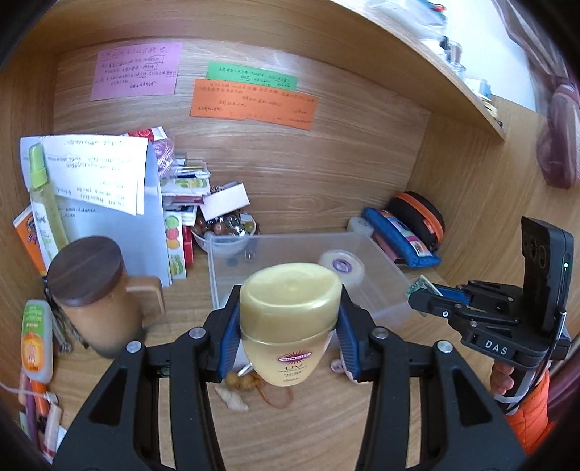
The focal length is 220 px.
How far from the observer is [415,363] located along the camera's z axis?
6.2 cm

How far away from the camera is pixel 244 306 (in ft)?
0.313

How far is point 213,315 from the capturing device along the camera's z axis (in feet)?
0.295

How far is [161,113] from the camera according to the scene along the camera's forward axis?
25.9 centimetres

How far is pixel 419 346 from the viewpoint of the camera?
0.071m

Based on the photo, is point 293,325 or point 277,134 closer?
point 293,325

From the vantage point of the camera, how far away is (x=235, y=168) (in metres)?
0.361

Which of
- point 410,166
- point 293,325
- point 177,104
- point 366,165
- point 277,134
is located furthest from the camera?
point 410,166

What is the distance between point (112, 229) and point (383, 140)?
1.706 feet

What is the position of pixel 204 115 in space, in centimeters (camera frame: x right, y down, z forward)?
(-13.1, -18.3, 28.9)

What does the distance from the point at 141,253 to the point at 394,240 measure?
45.5 cm

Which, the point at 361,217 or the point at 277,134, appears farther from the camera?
the point at 361,217

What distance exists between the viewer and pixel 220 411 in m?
0.163

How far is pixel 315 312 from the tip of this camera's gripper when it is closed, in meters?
0.041

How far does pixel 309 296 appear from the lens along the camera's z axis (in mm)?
96

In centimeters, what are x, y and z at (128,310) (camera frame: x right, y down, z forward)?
(-15.6, 7.3, 16.5)

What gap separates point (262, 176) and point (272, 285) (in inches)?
12.37

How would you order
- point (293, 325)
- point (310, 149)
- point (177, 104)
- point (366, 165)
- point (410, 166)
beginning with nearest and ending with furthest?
point (293, 325) → point (177, 104) → point (310, 149) → point (366, 165) → point (410, 166)

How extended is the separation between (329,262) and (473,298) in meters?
0.192

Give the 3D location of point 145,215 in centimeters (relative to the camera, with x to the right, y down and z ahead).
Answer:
(-16.8, -2.2, 22.0)

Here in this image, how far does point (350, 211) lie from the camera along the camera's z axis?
0.516 m

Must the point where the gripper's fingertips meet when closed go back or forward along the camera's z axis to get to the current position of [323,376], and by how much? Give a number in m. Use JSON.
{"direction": "forward", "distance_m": 0.091}

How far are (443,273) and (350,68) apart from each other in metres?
0.480

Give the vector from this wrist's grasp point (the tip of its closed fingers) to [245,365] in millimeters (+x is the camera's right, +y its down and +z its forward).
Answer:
(-46, 99, 68)

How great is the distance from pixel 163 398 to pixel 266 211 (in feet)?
1.176

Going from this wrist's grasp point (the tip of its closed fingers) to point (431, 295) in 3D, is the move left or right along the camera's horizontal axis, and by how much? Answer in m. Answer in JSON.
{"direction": "right", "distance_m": 0.126}

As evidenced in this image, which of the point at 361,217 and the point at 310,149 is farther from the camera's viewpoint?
the point at 361,217
